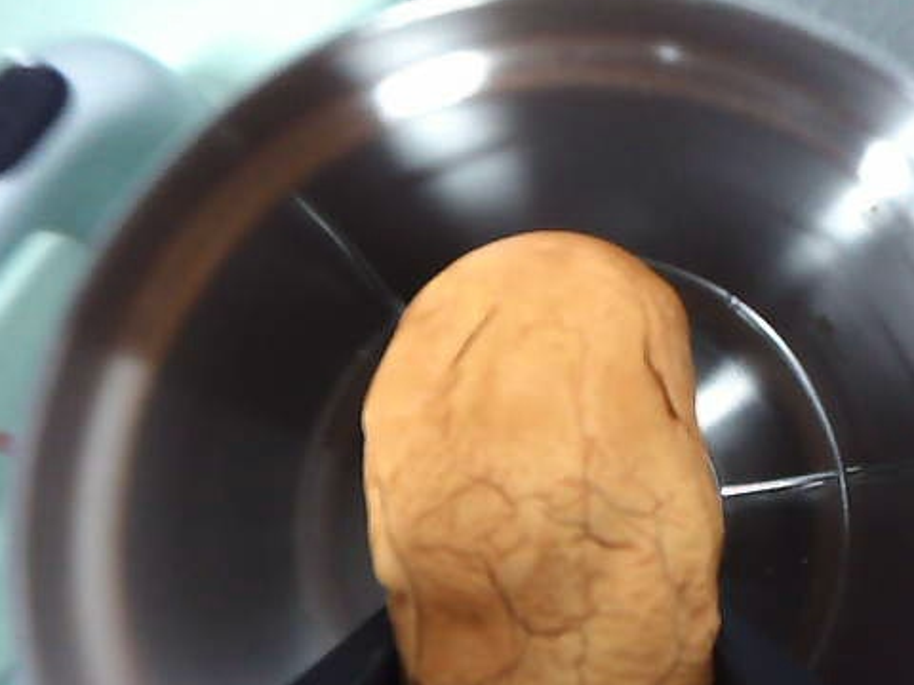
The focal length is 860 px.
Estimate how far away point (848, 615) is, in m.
0.178
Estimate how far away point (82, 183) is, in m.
0.152
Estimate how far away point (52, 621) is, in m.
0.121
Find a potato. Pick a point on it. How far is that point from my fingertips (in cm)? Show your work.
Where the fingertips would meet: at (555, 629), depth ≈ 12.3 cm
Potato: at (543, 562), depth ≈ 9.3 cm
Forward = object depth - fingertip depth = 9.3 - 12.3 = -3.0 cm
Right of the fingertips ≈ -0.1 cm
Down from the fingertips ≈ -1.4 cm
Distance = √(forward² + right² + down²) = √((-3.0)² + (-0.1)² + (-1.4)²) = 3.3 cm
